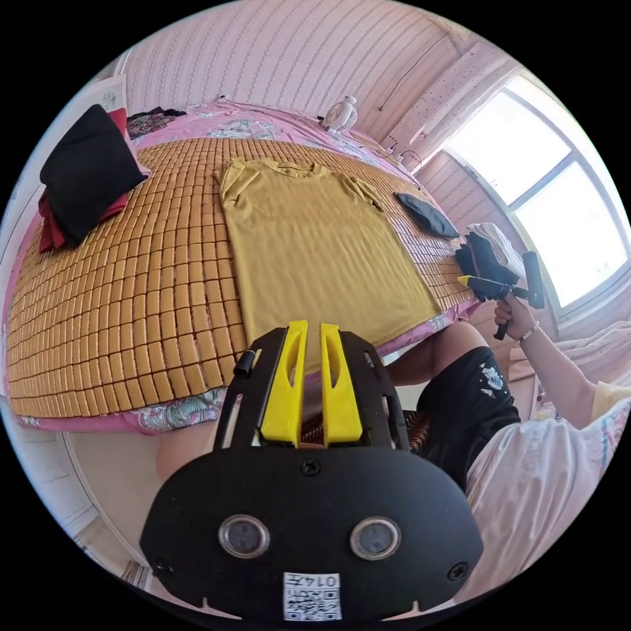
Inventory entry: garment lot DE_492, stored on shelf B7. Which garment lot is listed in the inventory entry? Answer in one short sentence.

The garment lot listed is DE_492.

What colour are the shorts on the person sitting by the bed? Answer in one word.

Black

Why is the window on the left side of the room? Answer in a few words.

It's actually on the right.

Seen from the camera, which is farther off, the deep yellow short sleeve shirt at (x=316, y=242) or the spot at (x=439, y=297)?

The spot at (x=439, y=297).

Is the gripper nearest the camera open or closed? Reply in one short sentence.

The gripper is slightly open.

